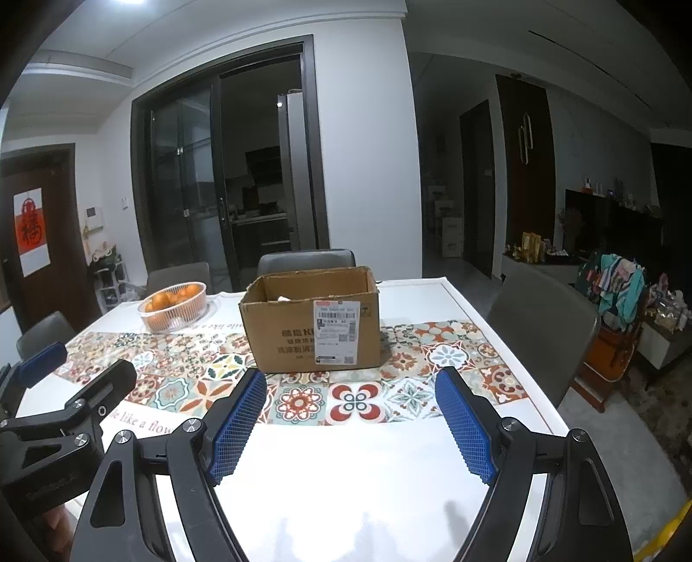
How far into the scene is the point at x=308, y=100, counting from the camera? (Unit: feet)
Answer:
4.2 feet
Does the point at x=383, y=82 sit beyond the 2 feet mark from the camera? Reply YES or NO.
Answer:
YES
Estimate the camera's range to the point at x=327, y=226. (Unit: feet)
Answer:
5.3 feet
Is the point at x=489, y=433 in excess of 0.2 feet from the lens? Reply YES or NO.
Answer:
YES
